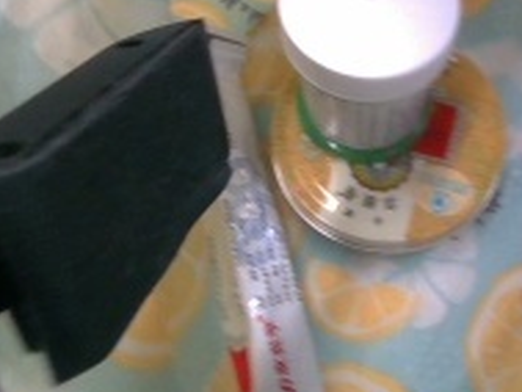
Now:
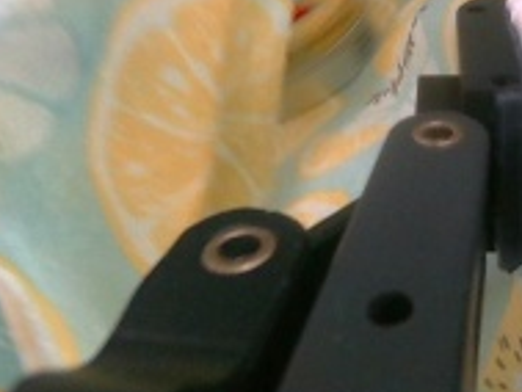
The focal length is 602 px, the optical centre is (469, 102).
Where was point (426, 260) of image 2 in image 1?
on the gripper
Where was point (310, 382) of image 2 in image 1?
on the gripper
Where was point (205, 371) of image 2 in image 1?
on the gripper
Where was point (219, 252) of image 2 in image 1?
on the gripper
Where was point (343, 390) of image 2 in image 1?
on the gripper
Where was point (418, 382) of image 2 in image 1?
on the gripper
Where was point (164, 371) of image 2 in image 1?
on the gripper
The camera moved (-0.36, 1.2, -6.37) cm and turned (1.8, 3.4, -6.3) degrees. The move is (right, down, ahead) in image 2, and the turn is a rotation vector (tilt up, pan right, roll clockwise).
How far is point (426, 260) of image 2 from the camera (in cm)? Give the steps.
Same point in image 1: it moves with the camera, so can't triangulate
Depth: about 6.0 cm
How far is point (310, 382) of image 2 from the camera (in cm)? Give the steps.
Same point in image 1: it moves with the camera, so can't triangulate
Depth: about 4.7 cm
